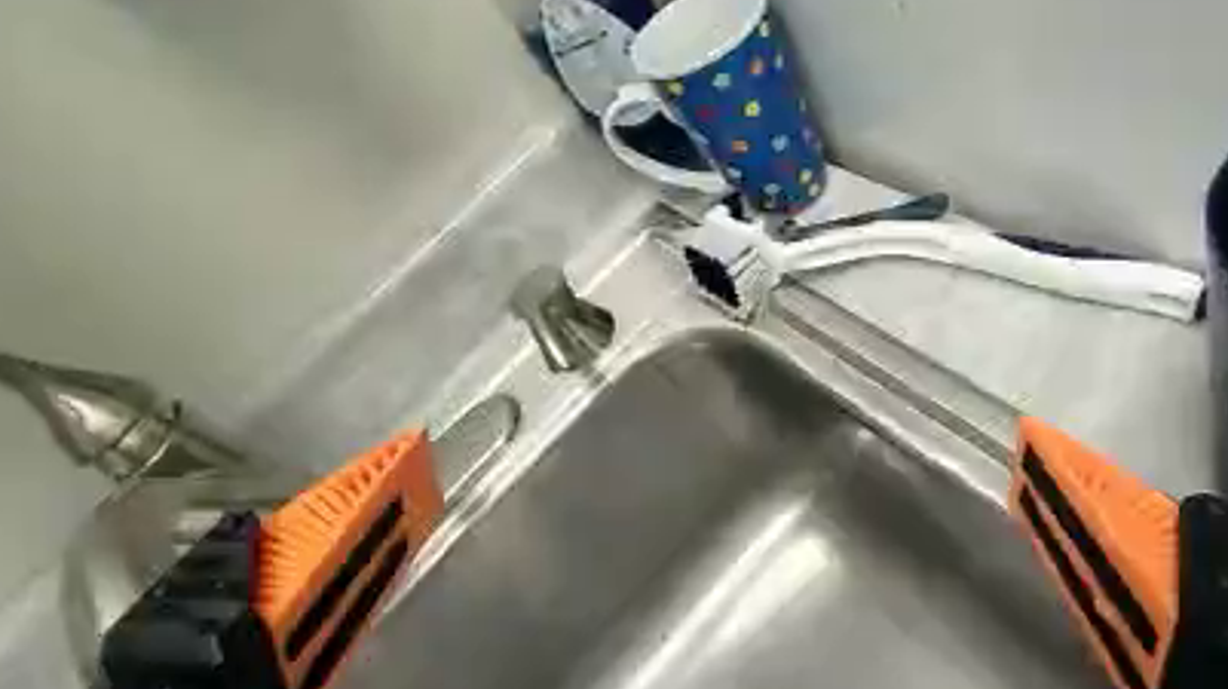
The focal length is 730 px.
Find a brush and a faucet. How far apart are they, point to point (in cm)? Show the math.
Brush: pixel (733, 258), depth ≈ 43.6 cm
Faucet: pixel (571, 329), depth ≈ 49.6 cm
Gap across the image ≈ 11.8 cm
Depth gap = 49.6 − 43.6 = 6.0 cm
Distance = √(gap across the image² + depth gap²) = √(11.8² + 6.0²) = 13.2 cm
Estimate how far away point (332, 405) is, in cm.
51.6
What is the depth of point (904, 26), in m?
0.368
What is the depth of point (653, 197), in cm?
58.8
